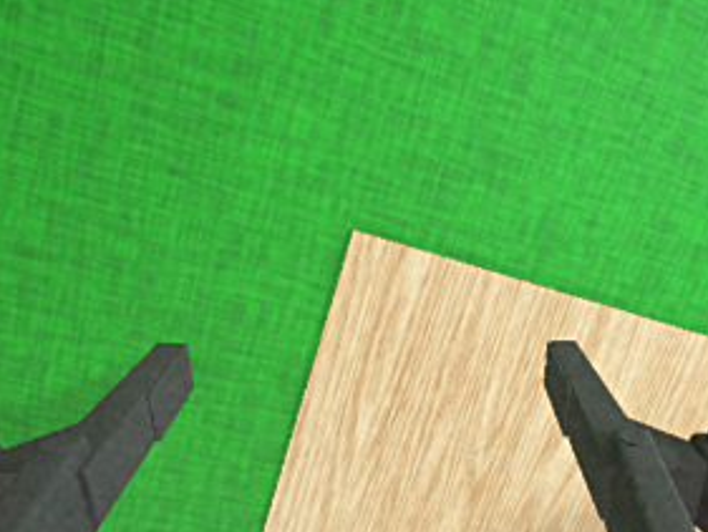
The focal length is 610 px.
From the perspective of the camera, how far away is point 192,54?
21.3 centimetres

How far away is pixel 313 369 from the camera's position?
23.4 centimetres

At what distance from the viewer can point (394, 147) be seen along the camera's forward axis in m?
0.220

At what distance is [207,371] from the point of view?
237 mm

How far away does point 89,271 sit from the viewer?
0.228 metres

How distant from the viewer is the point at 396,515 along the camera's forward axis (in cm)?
24.9

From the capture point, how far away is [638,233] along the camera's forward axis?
22.7 centimetres
